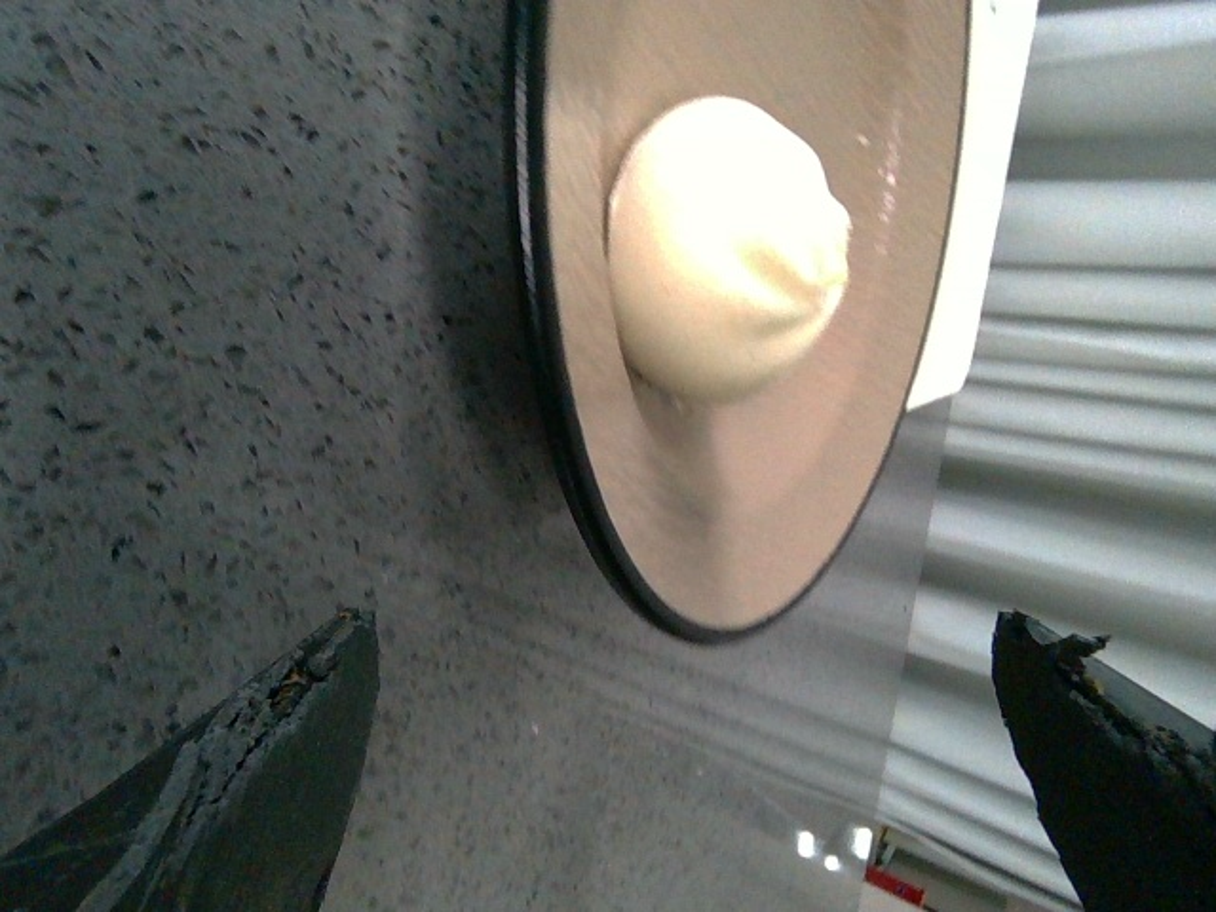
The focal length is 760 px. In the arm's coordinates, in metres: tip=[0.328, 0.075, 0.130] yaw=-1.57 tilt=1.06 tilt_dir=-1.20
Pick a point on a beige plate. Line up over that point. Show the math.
Beige plate: pixel (715, 512)
Spot straight below the gripper: (325, 545)
Error right in the picture ≈ 0.075 m
Error up in the picture ≈ -0.003 m
Picture right, in the arm's axes = (cos(yaw), sin(yaw)) = (cos(-1.57), sin(-1.57)) = (0.001, -1.000)
Picture up, in the arm's axes = (-sin(yaw), cos(yaw)) = (1.000, 0.001)
Move = error right × picture right + error up × picture up = 0.075 × (0.001, -1.000) + (-0.003) × (1.000, 0.001) = (-0.003, -0.075) m
Target = tip + move = (0.328, 0.075) + (-0.003, -0.075) = (0.325, 0.000) m
Length of the move = √((-0.003)² + (-0.075)²) = 0.075 m
Lined up already (within 0.02 m)? 0.075 ≥ 0.02, so no
